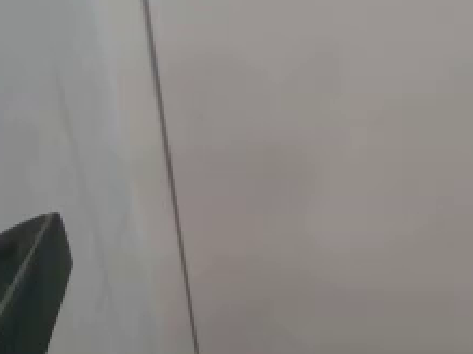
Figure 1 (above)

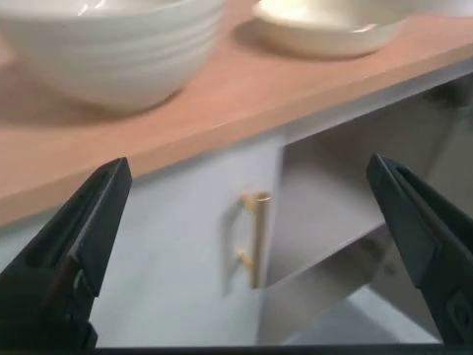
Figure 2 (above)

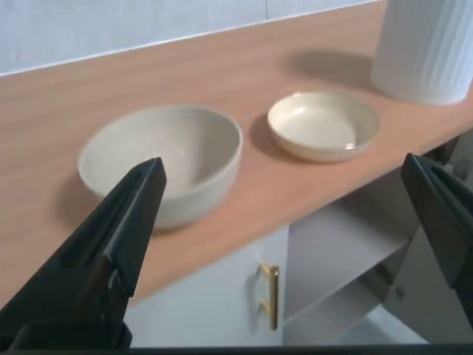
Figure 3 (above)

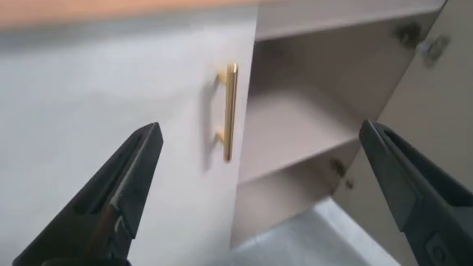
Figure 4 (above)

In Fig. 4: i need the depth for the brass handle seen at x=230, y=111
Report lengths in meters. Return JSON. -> {"value_m": 0.350}
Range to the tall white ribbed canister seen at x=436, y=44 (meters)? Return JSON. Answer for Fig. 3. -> {"value_m": 0.427}
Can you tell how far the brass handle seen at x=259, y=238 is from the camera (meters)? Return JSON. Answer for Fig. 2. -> {"value_m": 0.350}
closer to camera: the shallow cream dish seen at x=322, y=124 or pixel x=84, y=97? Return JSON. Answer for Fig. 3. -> {"value": "shallow cream dish seen at x=322, y=124"}
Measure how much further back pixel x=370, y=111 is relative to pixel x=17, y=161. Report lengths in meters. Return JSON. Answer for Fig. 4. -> {"value_m": 0.386}
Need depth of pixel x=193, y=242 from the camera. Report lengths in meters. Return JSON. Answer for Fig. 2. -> {"value_m": 0.332}
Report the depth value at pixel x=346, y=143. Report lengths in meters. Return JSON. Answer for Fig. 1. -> {"value_m": 0.546}
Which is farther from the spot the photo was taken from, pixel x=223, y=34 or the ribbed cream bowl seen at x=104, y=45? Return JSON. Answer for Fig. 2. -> {"value": "pixel x=223, y=34"}
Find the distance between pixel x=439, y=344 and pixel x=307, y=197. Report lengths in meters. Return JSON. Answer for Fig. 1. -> {"value_m": 0.224}
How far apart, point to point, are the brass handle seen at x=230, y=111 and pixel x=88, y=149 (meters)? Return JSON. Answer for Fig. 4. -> {"value_m": 0.173}
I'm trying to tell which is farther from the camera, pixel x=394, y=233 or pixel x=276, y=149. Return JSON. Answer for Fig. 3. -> {"value": "pixel x=394, y=233"}
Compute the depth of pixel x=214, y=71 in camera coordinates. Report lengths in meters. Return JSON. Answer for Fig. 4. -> {"value_m": 0.324}
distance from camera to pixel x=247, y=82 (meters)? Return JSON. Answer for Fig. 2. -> {"value_m": 0.277}
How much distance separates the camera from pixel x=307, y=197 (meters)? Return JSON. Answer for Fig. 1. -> {"value_m": 0.574}
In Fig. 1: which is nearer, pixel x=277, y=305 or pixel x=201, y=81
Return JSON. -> {"value": "pixel x=201, y=81"}
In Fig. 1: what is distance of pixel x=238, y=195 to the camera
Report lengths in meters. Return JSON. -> {"value_m": 0.573}
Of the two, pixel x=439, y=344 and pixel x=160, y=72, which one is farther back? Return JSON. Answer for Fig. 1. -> {"value": "pixel x=439, y=344"}
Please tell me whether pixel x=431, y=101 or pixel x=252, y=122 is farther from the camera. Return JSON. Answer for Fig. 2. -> {"value": "pixel x=431, y=101"}
